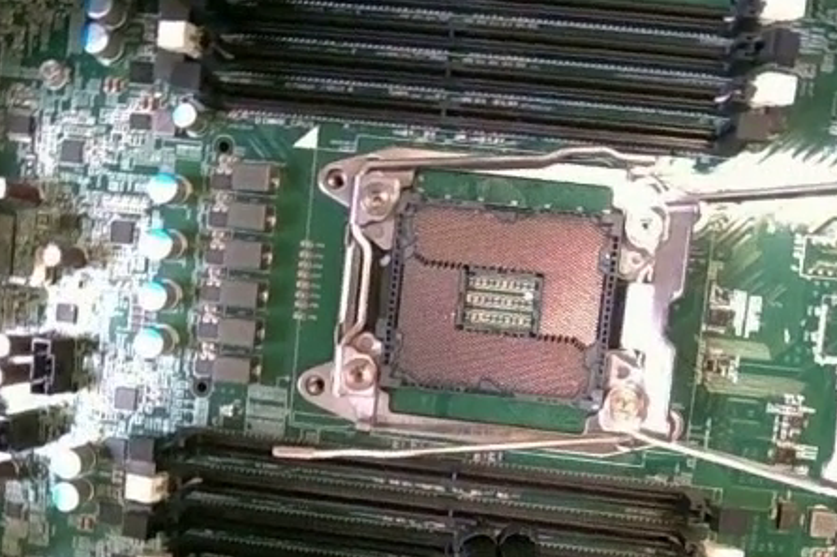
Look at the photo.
Query: What's the grasp width for the empty square processor socket near (492, 286)?
Result: About 6 cm across.
Query: At what distance from the camera does the empty square processor socket near (492, 286) appear?
Result: Looks like 20 cm.
